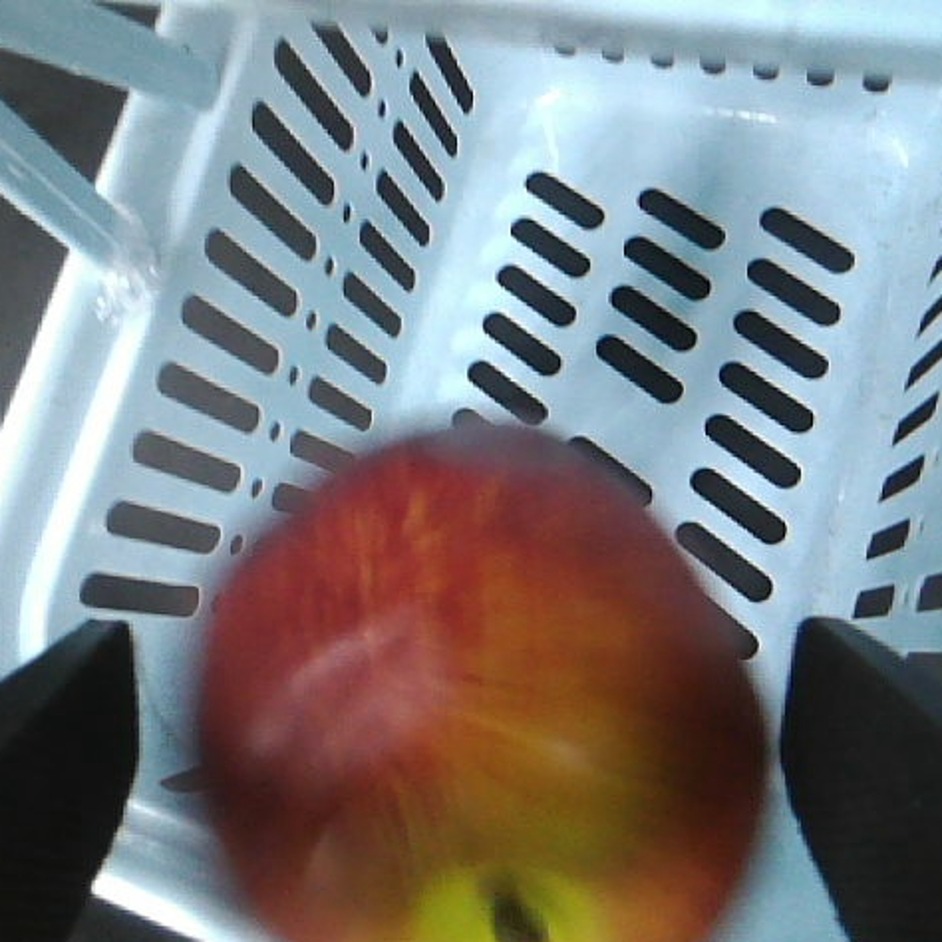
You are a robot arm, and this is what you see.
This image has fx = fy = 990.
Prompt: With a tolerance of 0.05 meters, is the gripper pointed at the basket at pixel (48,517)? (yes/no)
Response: No.

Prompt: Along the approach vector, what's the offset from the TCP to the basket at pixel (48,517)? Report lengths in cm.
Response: About 6.8 centimeters.

